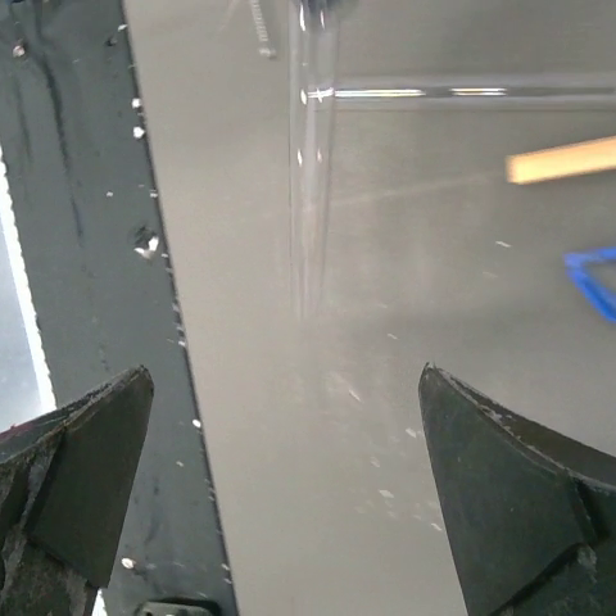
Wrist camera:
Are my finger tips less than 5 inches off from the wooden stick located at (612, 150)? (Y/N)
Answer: N
